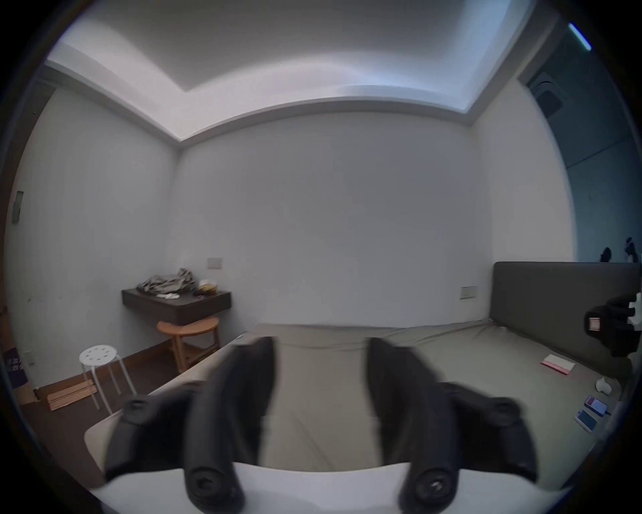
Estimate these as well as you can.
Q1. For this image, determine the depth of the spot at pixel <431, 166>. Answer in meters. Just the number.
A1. 1.3

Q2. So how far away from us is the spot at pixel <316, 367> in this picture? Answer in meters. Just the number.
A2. 0.8

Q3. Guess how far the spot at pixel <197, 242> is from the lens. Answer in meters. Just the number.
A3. 1.6

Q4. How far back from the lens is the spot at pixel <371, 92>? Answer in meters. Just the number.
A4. 1.3

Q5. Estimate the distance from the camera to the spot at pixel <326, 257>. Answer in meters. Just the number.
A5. 1.4

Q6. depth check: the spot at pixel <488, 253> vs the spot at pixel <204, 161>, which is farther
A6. spot at pixel <204, 161>

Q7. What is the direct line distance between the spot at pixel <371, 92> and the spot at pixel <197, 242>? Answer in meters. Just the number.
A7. 2.2

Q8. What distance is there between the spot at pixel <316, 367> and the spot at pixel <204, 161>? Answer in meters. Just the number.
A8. 2.1

